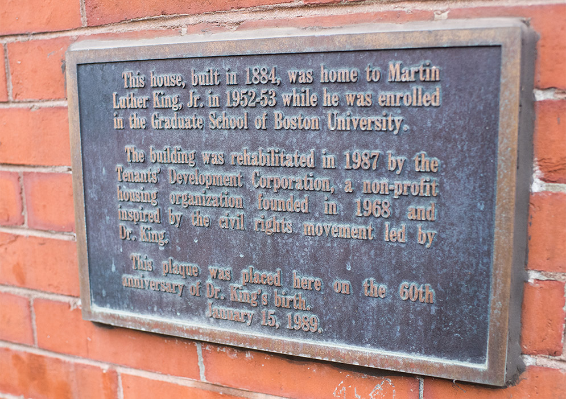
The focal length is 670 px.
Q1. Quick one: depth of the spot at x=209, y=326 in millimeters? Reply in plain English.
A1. About 635 millimeters.

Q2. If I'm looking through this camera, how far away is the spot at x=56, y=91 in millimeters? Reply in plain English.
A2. It's 683 millimeters away.

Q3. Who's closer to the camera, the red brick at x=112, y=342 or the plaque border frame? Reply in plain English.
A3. The plaque border frame, it seems.

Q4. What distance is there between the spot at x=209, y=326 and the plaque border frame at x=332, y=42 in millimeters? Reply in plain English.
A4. Best guess: 284 millimeters.

